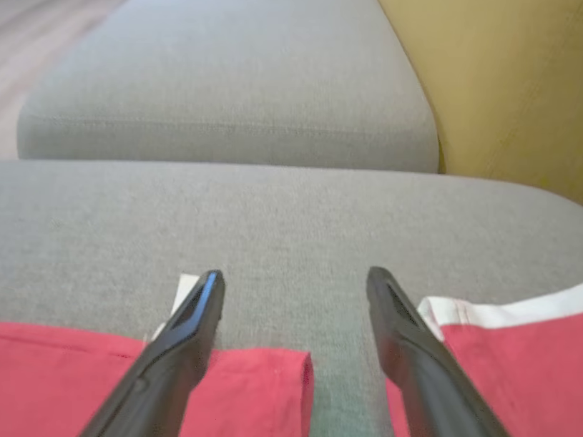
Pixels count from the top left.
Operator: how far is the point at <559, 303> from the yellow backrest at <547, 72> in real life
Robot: 28.5 centimetres
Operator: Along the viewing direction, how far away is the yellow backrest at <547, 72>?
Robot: 34.8 centimetres
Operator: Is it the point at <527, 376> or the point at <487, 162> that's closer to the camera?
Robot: the point at <527, 376>
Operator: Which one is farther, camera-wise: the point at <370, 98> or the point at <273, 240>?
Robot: the point at <370, 98>
